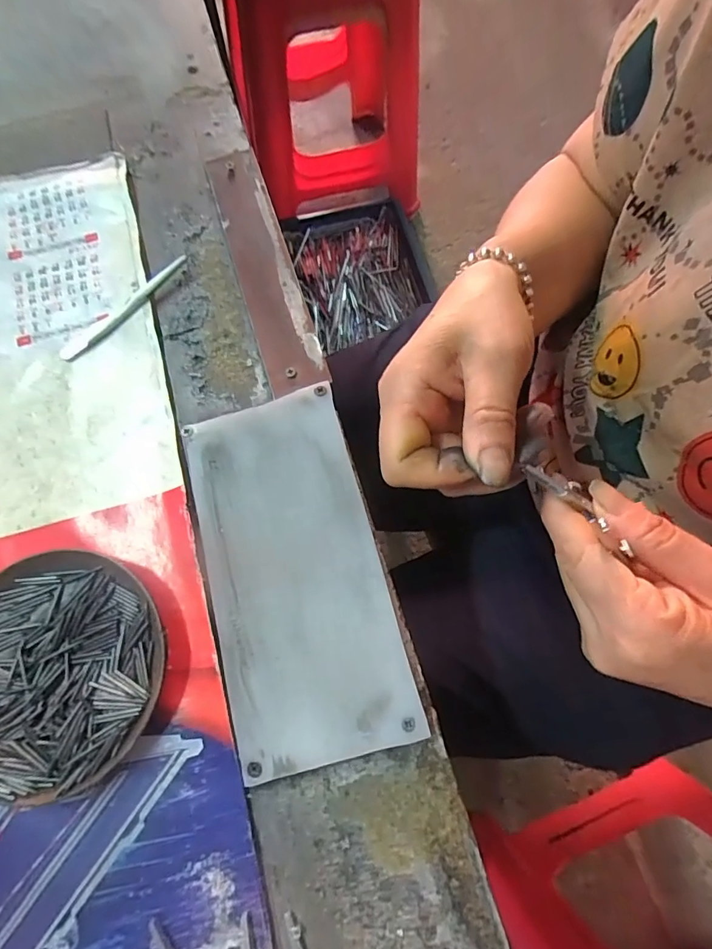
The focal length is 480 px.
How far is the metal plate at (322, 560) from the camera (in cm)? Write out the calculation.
Opposite edges: (245, 408), (340, 762)
Actual span ≈ 20.2 cm
Span in the image = √((340 − 245)² + (762 − 408)²) = 367 px
Depth = focal length × actual span / span in the image = 480 × 20.2 / 367 = 26.4 cm
